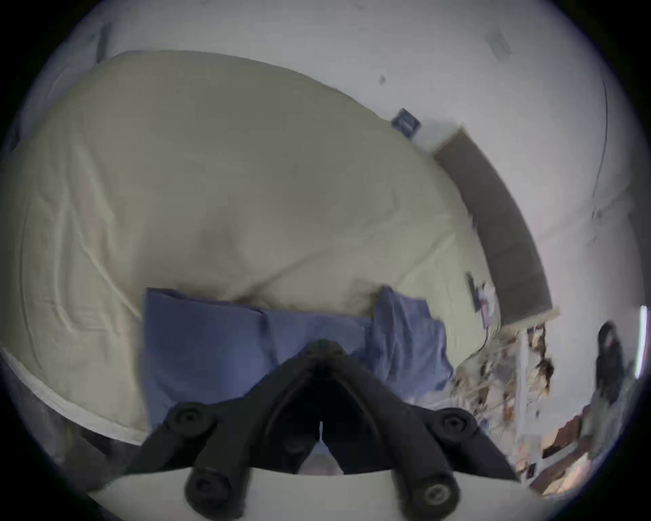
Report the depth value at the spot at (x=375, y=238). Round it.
In this image, the depth of the spot at (x=375, y=238) is roughly 33 cm.
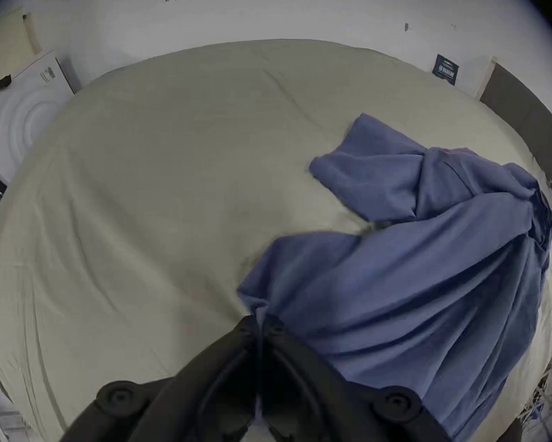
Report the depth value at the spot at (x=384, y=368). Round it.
In this image, the depth of the spot at (x=384, y=368) is roughly 9 cm.
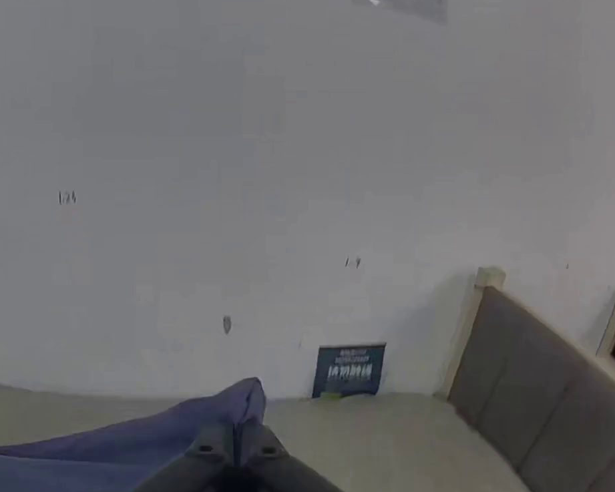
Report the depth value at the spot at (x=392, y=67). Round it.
In this image, the depth of the spot at (x=392, y=67) is roughly 73 cm.
